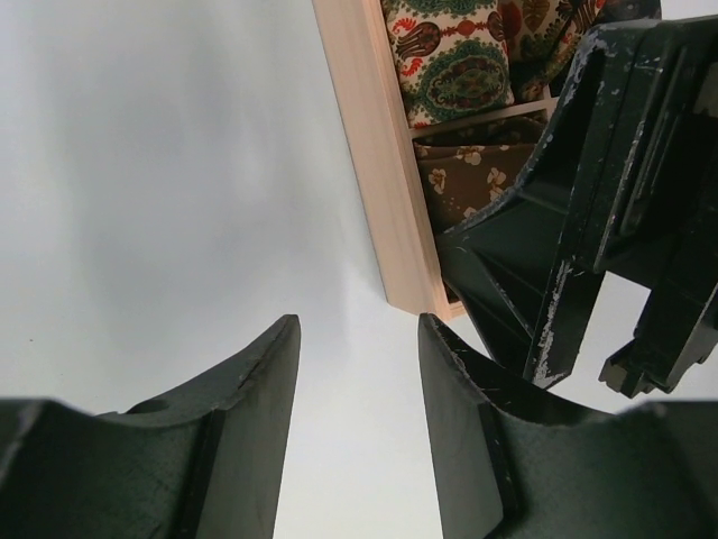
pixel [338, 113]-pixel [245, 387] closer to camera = pixel [245, 387]
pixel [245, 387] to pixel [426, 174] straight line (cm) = 12
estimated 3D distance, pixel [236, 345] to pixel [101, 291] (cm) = 6
